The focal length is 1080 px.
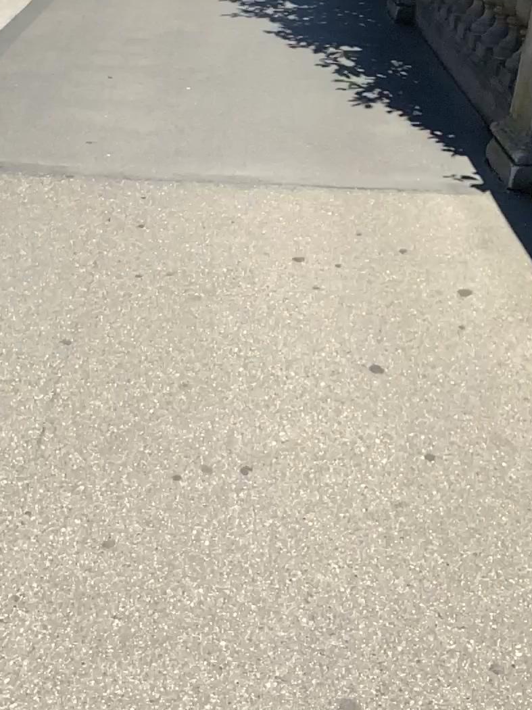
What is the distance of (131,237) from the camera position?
3.34 metres

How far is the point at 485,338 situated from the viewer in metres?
2.92

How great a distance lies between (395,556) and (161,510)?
0.46 m

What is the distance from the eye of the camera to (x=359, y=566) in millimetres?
2038

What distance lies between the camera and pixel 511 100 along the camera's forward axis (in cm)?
422

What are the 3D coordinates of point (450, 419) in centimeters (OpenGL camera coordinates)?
(43, -15, -254)

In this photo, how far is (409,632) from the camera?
1893 millimetres

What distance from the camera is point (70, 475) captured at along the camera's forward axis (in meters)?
2.21

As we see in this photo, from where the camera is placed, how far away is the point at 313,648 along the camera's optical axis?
1.84 m

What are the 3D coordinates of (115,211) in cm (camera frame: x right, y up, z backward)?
(-49, 47, -350)

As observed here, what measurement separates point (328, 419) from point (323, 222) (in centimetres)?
122

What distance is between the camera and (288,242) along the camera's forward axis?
3394 mm

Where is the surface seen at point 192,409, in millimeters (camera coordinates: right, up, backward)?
(-169, -124, -2472)

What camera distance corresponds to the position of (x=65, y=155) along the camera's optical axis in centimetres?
391
